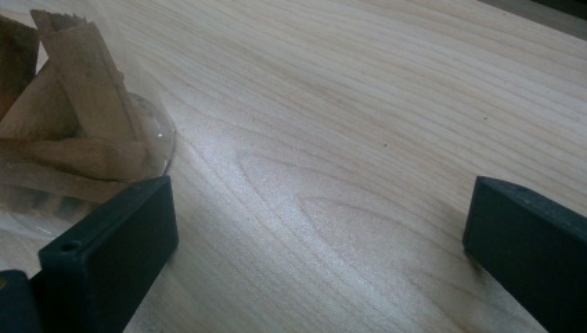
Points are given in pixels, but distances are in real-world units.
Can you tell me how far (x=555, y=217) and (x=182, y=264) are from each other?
0.099 meters

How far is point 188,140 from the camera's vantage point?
119mm

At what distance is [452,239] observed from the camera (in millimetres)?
99

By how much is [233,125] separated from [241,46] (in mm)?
47

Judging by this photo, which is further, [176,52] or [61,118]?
[176,52]

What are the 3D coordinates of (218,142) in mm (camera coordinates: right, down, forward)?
(-29, -10, 119)

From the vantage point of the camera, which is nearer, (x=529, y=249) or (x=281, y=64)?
(x=529, y=249)

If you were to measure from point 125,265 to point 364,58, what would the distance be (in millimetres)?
127

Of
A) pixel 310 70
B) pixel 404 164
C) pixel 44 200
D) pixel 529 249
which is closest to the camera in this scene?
pixel 529 249

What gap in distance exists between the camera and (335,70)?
13.8 centimetres

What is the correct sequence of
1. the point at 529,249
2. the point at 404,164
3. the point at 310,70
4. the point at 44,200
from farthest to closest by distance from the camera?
the point at 310,70 → the point at 404,164 → the point at 44,200 → the point at 529,249

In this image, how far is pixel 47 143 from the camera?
8.3 cm

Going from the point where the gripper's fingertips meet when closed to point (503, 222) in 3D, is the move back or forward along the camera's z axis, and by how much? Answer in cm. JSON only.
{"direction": "back", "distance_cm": 4.0}

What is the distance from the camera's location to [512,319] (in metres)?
0.088

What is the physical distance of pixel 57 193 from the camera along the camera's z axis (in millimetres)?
86

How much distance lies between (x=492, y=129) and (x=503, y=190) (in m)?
0.062

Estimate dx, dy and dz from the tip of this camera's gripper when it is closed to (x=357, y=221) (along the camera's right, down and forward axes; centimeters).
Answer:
(1.3, 1.0, -0.9)

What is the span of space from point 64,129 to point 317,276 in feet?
0.285

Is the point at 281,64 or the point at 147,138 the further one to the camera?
the point at 281,64

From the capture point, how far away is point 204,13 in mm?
157

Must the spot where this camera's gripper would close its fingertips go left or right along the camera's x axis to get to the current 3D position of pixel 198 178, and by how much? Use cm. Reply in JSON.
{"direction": "left", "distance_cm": 4.4}

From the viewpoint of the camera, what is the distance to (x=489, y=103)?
12.9cm

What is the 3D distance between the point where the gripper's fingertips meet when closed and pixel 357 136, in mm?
28

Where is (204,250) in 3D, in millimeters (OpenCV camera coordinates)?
(-29, 27, 98)

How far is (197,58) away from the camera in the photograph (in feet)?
0.464

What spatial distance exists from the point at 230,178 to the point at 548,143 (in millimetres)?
126

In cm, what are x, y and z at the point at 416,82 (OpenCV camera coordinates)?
(5.5, -3.8, 13.4)
